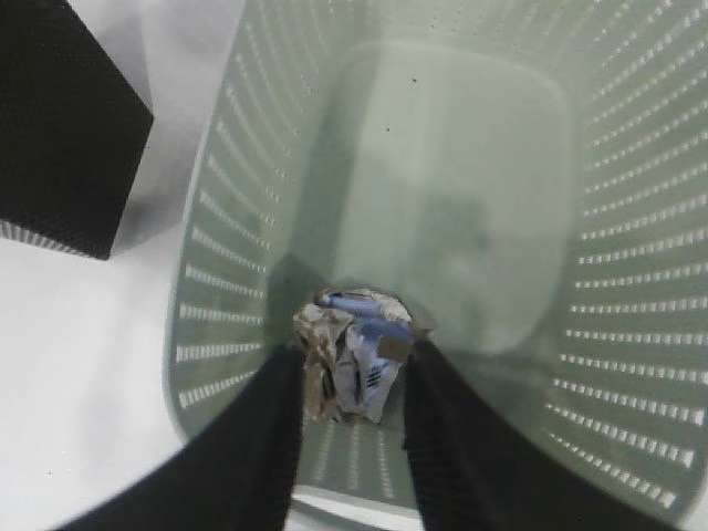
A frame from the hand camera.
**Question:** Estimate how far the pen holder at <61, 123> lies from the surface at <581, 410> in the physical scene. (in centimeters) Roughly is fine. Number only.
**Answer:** 21

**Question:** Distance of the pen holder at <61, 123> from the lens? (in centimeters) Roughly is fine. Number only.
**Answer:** 18

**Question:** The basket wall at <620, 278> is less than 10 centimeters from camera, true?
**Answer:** no

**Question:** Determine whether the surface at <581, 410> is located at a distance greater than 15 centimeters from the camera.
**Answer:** yes

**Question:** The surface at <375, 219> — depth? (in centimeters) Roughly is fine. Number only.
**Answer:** 25

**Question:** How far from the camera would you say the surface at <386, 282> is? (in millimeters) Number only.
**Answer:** 240

